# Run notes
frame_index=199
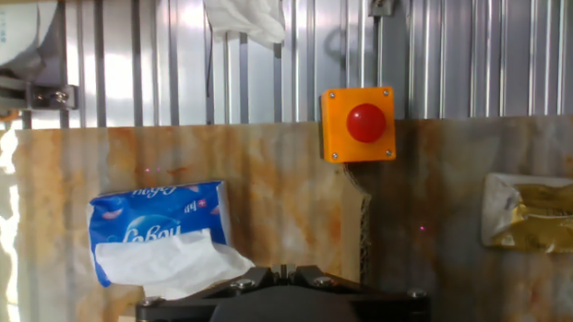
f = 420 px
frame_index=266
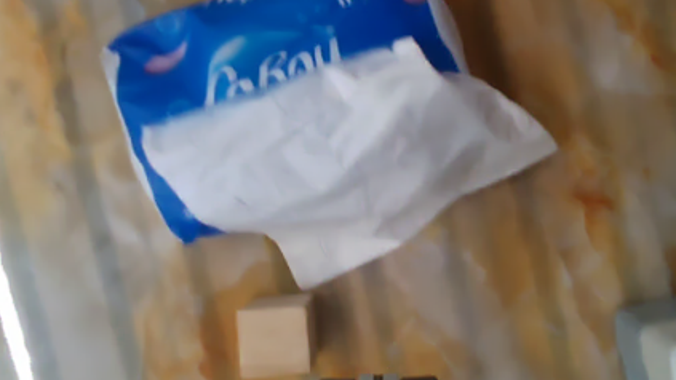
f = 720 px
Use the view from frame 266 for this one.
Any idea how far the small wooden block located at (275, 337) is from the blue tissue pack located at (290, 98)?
10.5 centimetres
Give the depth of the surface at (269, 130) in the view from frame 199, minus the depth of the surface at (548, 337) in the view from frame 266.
15.5 centimetres
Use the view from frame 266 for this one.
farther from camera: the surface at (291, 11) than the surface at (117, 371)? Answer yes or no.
no
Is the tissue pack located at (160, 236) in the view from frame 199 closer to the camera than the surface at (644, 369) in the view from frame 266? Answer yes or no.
no
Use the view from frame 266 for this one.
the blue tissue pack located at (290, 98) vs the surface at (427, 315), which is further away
the surface at (427, 315)
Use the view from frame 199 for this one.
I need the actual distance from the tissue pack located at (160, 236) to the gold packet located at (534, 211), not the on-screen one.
42.8 centimetres
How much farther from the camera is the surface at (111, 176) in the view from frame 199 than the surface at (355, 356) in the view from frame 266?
13.5 centimetres
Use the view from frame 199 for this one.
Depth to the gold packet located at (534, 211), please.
49.2 centimetres
